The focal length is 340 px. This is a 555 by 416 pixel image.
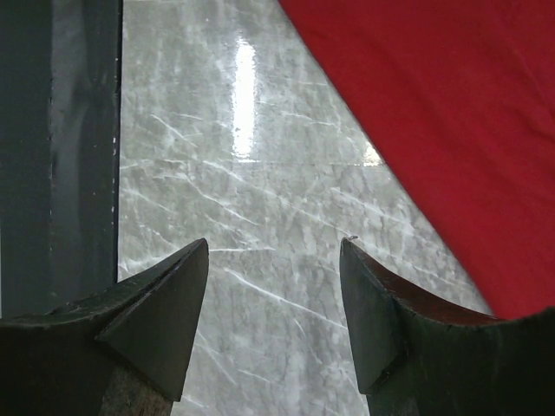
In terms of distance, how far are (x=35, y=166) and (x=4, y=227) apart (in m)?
0.069

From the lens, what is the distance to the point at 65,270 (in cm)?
32.3

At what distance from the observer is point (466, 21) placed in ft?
0.886

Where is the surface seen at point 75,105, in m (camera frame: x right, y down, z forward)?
(-0.195, -0.094, 0.315)

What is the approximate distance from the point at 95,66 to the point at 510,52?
1.169ft

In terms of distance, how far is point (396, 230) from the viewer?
288mm

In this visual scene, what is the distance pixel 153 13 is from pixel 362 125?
8.41 inches

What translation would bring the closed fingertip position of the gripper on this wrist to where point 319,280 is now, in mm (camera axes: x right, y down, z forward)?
(36, 46, 148)

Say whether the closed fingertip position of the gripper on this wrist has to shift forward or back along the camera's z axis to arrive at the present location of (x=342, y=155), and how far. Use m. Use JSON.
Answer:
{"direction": "forward", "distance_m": 0.142}

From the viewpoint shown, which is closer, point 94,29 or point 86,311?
point 86,311

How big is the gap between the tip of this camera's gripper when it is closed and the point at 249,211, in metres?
0.156

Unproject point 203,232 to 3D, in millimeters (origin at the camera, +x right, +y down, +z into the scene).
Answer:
(-73, 24, 308)

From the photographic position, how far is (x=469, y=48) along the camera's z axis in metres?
0.270

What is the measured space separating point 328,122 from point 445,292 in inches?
6.86

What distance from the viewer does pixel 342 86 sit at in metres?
0.286

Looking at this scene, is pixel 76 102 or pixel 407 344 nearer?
pixel 407 344

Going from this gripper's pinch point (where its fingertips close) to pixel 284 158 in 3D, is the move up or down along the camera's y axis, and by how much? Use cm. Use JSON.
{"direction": "up", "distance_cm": 6.0}

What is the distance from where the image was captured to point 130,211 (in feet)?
1.038

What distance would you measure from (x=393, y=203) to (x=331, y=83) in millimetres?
114

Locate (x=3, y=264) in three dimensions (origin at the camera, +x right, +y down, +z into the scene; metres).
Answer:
(-0.275, 0.057, 0.330)

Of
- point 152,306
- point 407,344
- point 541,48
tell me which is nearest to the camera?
point 407,344

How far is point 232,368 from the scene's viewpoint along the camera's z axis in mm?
310

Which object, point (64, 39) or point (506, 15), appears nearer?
point (506, 15)

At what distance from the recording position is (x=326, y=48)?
0.286 metres

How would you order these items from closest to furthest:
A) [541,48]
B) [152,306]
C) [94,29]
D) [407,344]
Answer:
[407,344], [152,306], [541,48], [94,29]

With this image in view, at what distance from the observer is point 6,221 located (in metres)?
0.327

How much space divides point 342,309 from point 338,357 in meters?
0.043
